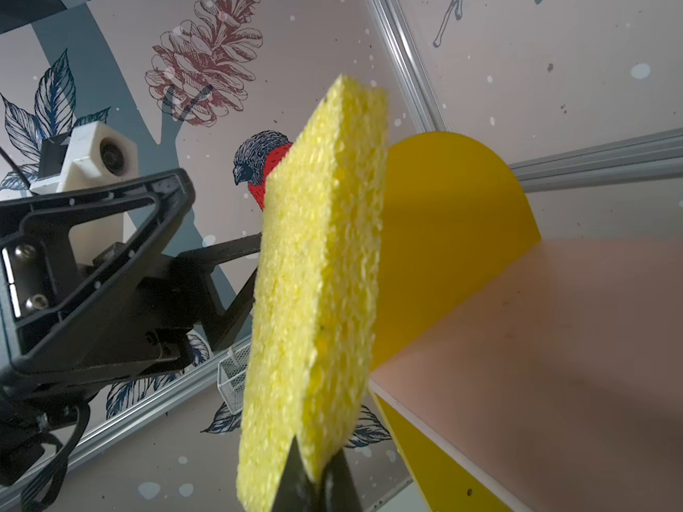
Q: Estimate, in the real 3D scene, the distance from the spot at pixel (535, 429) to the spot at pixel (432, 267). A rough figure will do. Tell me briefly.
A: About 5 inches.
Q: Distance, the yellow sponge near (316, 288) to the spot at pixel (43, 291)? A rough figure will do. Tell me briefly.
A: 5 inches or so.
Q: In three-dimensional space, how far apart are the spot at pixel (505, 119) and the spot at pixel (418, 498)? A rough figure will do. Tell me briefly.
A: That's roughly 24 inches.
Q: Check whether the distance from the camera to the spot at pixel (505, 119) exceeds 12 inches. Return a boolean.
A: True
Q: Now find how far the spot at pixel (204, 361) is from the spot at pixel (371, 115). A rough figure will do. Tell me briefly.
A: It's about 24 inches.
Q: Please tell me the depth of the yellow sponge near (316, 288) as seen from the camera. A rough figure will do. Tell me briefly.
A: About 3 inches.
